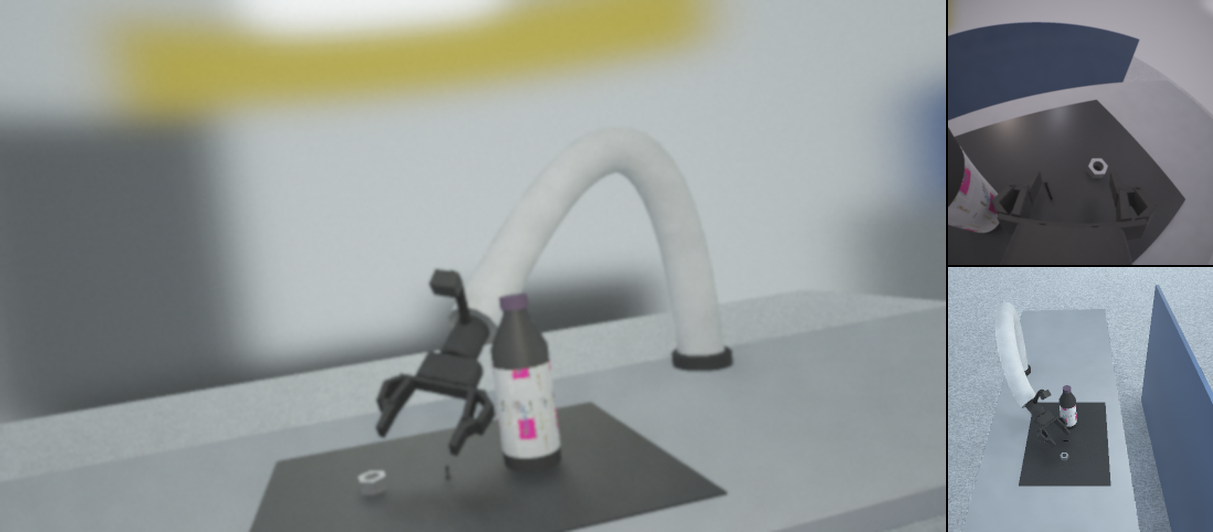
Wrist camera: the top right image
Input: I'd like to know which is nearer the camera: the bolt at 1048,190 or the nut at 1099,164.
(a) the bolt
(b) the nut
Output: a
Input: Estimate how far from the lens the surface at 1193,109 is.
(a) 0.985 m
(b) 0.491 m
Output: b
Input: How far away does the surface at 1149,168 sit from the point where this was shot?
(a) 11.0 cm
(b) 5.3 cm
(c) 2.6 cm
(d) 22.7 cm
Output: d
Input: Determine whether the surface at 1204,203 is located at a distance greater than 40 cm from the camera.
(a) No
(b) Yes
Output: a
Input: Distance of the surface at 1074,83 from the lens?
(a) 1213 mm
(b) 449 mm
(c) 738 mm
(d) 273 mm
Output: c
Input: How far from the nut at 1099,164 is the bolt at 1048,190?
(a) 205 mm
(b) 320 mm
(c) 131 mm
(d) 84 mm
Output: d
